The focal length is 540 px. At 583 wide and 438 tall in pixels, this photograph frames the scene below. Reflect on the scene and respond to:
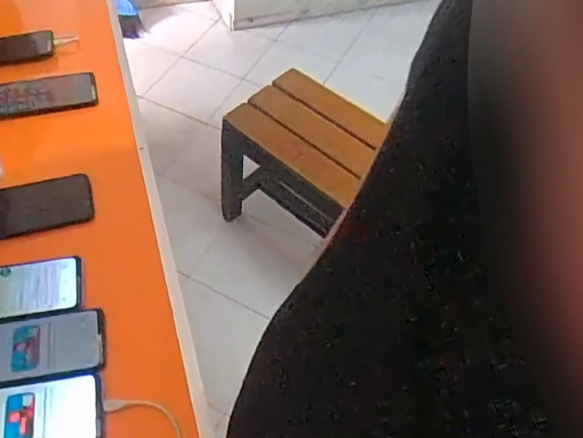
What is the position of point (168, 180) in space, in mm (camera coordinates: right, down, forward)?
(-438, -137, 1874)

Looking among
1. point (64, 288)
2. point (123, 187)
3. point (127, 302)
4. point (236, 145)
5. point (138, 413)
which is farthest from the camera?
point (236, 145)

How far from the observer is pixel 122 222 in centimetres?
98.5

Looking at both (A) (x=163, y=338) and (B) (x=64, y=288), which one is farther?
(A) (x=163, y=338)

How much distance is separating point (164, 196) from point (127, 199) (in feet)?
2.692

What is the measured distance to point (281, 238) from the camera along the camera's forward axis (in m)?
1.838

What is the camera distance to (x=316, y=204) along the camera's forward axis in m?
1.653

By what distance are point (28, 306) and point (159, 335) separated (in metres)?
0.524

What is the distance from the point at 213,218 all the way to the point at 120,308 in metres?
0.747

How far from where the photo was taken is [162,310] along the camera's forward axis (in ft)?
3.618

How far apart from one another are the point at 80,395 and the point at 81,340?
6.3 cm

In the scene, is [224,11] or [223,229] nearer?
[223,229]

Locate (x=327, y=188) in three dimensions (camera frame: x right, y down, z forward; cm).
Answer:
(8.5, -7.6, 135.7)

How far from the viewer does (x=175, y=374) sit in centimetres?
113.7

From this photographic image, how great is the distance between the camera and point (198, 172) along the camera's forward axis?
6.557 feet

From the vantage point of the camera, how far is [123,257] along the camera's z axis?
1.021 m

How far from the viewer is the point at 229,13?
2.700 m

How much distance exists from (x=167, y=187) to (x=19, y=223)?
1141 mm

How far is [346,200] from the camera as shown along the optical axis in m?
1.378

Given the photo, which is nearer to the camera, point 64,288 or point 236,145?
point 64,288

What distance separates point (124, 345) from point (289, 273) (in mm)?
781

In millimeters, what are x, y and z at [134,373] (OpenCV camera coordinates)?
(-328, 322, 1098)

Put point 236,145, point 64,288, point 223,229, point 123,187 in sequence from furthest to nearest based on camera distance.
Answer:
point 223,229
point 236,145
point 123,187
point 64,288
